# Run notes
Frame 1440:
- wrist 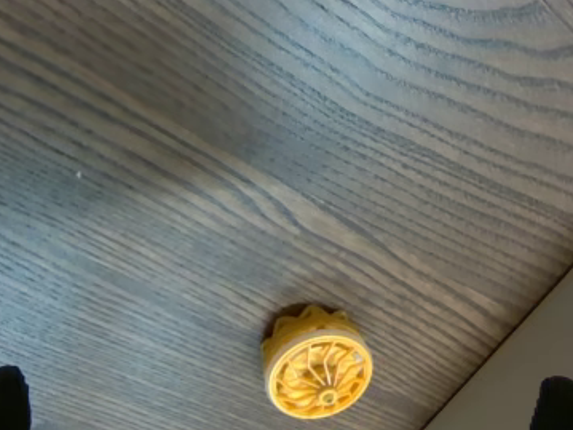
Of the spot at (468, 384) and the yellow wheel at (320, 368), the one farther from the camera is the spot at (468, 384).
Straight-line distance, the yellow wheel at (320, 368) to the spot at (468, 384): 10.7cm.
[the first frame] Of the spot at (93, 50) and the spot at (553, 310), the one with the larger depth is the spot at (553, 310).
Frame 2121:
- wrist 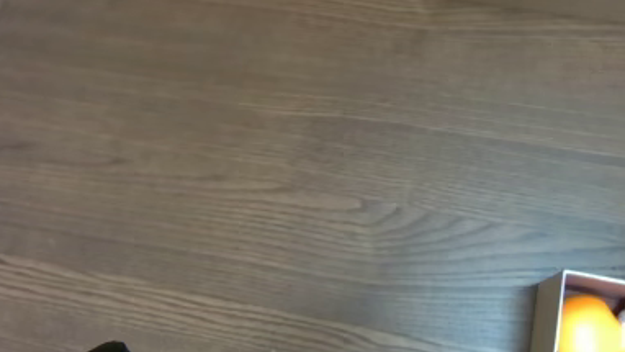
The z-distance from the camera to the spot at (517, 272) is 49.1cm.
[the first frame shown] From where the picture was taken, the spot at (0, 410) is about 8.6cm away.
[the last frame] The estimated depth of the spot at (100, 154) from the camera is 60.9cm.
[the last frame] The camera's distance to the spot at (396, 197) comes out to 53.6cm.
